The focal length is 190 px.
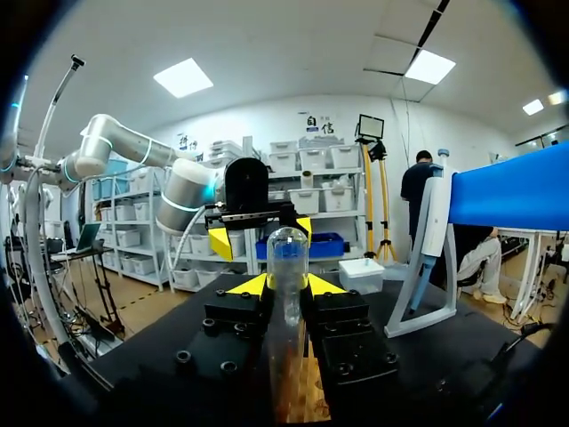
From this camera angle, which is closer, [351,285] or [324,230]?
[351,285]

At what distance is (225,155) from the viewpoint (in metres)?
1.877

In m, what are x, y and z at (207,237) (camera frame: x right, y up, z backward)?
(-0.866, -0.328, -1.875)

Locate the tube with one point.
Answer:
(286, 262)

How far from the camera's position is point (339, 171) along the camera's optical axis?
5.758 feet

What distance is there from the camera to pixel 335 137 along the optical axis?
7.514 feet

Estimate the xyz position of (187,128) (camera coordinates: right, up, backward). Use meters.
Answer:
(-1.646, 1.287, -2.553)

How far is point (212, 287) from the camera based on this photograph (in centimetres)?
53.3

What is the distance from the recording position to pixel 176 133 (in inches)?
101.40

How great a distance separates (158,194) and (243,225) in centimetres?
273.6

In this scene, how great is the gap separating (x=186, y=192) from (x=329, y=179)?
6.250 feet

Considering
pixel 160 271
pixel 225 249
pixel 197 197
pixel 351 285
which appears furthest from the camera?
pixel 160 271

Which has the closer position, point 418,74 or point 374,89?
point 418,74

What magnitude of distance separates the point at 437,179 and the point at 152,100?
3091 mm

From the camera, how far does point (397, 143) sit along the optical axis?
2.192 metres

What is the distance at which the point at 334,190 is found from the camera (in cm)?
172.9

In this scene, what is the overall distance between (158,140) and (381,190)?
3.674 m

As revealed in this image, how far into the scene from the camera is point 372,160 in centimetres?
201.1
